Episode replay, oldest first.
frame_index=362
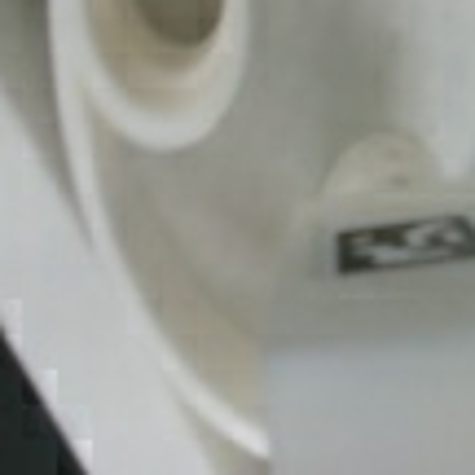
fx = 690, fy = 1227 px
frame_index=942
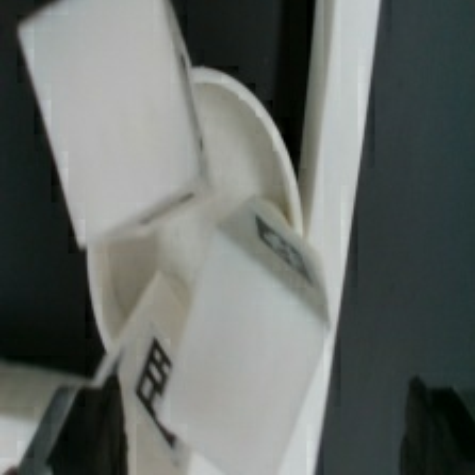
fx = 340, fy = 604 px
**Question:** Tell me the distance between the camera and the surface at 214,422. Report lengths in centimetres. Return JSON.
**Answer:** {"result_cm": 9.6}

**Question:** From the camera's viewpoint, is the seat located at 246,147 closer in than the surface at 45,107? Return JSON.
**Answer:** {"result": false}

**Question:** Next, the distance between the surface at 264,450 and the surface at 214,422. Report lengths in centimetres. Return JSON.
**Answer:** {"result_cm": 1.6}

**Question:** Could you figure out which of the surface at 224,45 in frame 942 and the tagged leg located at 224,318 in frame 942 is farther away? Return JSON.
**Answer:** {"result": "surface at 224,45 in frame 942"}

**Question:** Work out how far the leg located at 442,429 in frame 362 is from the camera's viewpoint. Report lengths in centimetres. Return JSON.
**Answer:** {"result_cm": 6.6}

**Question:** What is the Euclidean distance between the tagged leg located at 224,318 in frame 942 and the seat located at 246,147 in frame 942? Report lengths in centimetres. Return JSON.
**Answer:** {"result_cm": 9.2}

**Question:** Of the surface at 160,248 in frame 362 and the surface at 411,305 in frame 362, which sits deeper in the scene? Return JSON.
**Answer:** {"result": "surface at 160,248 in frame 362"}

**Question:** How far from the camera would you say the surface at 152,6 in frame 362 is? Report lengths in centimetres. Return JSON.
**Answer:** {"result_cm": 14.3}

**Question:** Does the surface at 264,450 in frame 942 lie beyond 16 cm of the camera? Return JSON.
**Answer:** {"result": false}

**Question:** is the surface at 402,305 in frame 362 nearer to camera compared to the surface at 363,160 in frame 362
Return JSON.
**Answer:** {"result": true}

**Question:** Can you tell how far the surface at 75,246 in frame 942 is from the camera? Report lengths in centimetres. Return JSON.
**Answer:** {"result_cm": 18.6}

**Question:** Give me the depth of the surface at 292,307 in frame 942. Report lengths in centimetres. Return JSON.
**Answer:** {"result_cm": 9.0}

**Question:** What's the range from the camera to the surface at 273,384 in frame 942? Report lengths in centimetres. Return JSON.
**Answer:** {"result_cm": 9.4}

